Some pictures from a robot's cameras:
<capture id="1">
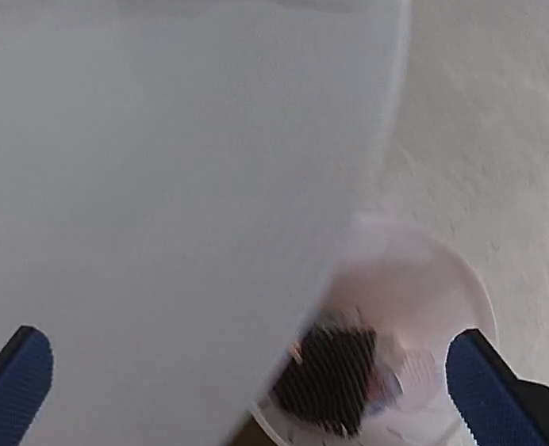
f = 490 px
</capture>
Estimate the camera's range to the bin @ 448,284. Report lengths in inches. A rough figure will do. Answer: 20 in
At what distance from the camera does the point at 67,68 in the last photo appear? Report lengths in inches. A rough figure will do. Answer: 10 in
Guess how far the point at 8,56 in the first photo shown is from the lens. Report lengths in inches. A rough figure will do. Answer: 10 in
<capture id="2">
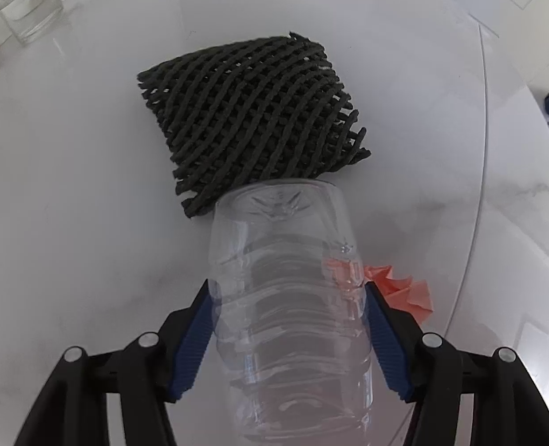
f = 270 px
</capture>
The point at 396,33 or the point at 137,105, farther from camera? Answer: The point at 396,33
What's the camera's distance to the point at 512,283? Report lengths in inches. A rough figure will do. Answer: 6 in
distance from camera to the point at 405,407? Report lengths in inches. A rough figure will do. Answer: 5 in
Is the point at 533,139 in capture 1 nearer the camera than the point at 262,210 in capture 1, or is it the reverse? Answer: The point at 262,210 in capture 1
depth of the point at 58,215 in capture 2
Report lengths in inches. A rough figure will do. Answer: 6 in
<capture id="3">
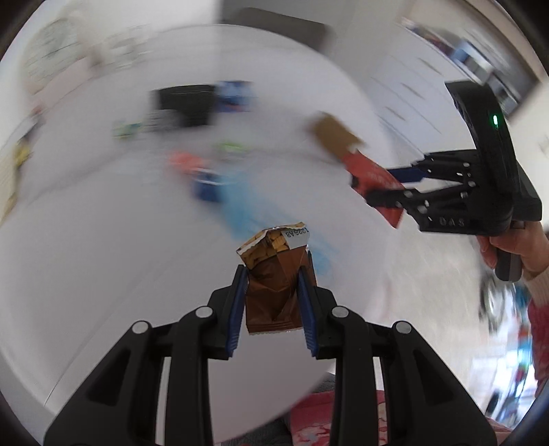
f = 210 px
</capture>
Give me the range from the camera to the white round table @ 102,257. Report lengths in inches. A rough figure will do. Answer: 8 in
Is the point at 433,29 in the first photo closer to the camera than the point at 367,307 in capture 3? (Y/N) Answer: N
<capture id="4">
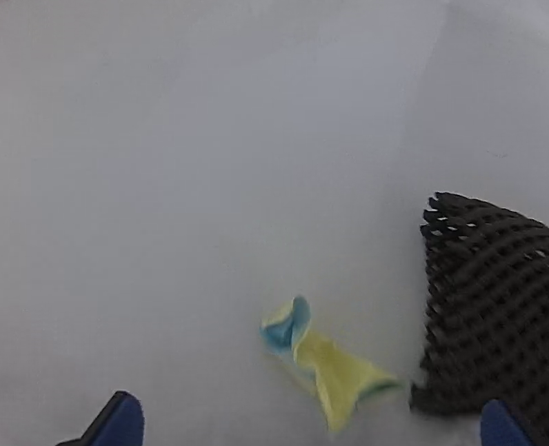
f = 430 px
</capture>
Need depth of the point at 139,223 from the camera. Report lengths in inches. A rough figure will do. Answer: 9 in
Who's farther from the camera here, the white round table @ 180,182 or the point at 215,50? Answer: The point at 215,50
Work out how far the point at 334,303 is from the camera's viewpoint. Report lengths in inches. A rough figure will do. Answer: 8 in
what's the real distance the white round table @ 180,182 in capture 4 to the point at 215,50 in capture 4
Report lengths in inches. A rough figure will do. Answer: 5 in
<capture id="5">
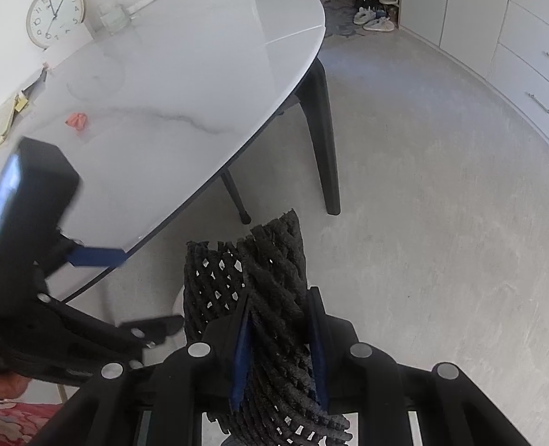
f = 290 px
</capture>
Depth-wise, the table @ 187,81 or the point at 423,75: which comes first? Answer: The table @ 187,81
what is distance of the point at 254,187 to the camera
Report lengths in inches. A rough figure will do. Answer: 46 in
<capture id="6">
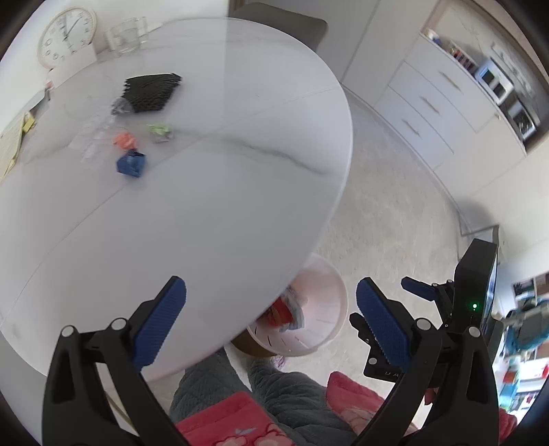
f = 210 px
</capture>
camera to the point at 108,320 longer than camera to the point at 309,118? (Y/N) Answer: N
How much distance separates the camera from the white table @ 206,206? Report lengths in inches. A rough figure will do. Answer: 10 in
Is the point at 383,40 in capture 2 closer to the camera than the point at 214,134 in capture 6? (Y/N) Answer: Y
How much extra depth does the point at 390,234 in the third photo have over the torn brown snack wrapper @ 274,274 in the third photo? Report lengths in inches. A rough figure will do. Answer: 7 in
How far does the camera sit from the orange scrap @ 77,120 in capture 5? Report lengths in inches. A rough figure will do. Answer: 15 in
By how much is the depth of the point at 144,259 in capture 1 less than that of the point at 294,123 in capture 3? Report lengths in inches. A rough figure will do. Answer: 5 in
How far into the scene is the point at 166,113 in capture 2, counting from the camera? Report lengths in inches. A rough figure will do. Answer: 6 in
